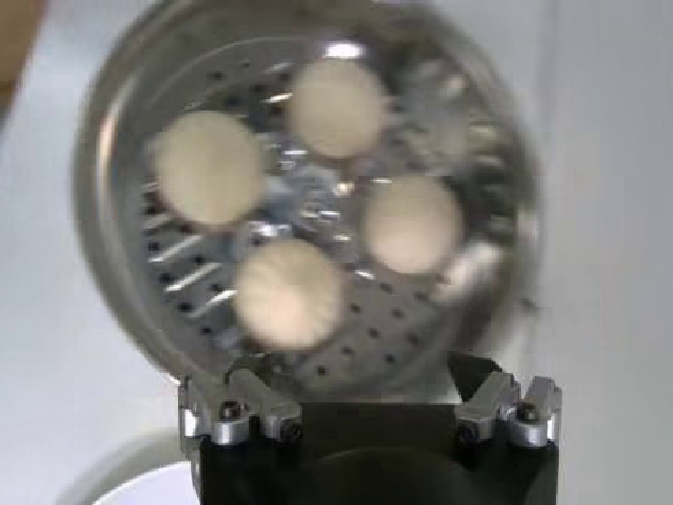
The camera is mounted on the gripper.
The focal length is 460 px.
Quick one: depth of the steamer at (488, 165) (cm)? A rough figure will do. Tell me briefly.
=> Maybe 33 cm.
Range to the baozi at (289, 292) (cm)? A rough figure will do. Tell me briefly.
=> The camera is 31 cm from the baozi at (289, 292).
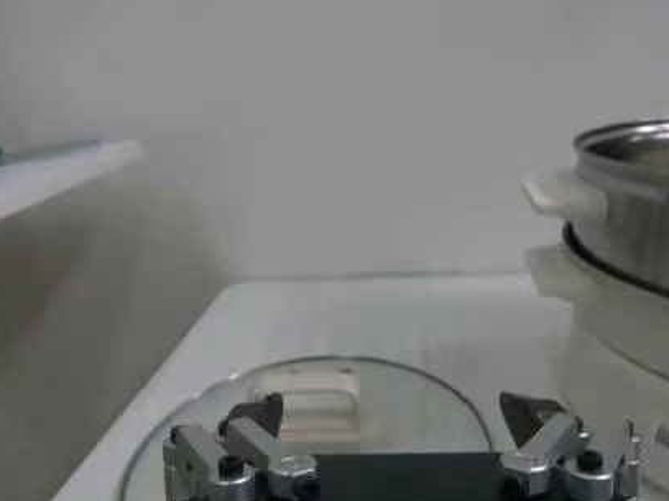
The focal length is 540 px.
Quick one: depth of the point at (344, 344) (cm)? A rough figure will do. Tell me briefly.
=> Maybe 59 cm.
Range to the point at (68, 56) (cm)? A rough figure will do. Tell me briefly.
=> The camera is 72 cm from the point at (68, 56).
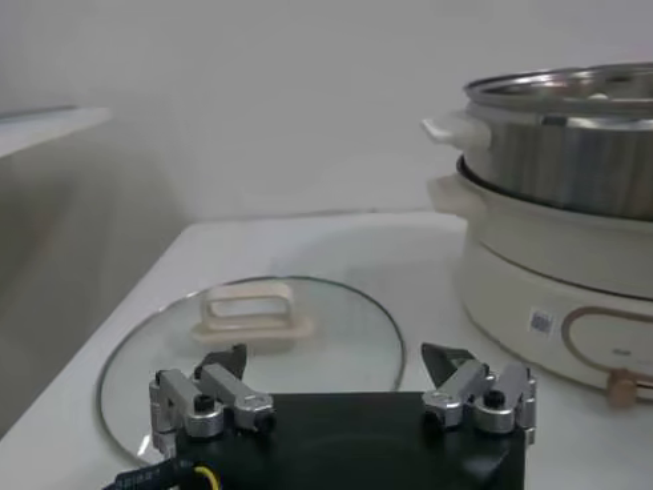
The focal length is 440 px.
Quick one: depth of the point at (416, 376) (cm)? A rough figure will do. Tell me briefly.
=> Maybe 37 cm.
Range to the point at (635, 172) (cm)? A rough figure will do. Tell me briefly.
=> The camera is 27 cm from the point at (635, 172).
